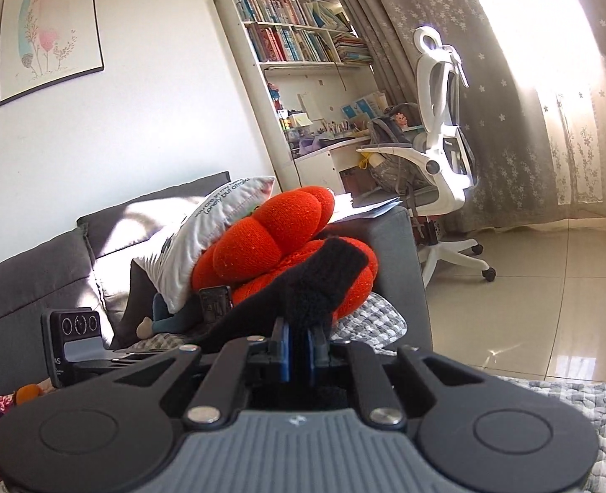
nearer item, the point at [58, 234] vs the point at [349, 84] - The point at [58, 234].
nearer item, the point at [465, 146] vs the point at [254, 104] - The point at [465, 146].
nearer item, the point at [446, 115] vs the point at [455, 35] - The point at [446, 115].
the point at [54, 80] depth (from camera) - 31.8 in.
spatial distance the point at [349, 84] to the point at [54, 80] - 69.5 in.
the point at [465, 146] to the point at [446, 115] dist - 6.2 in.
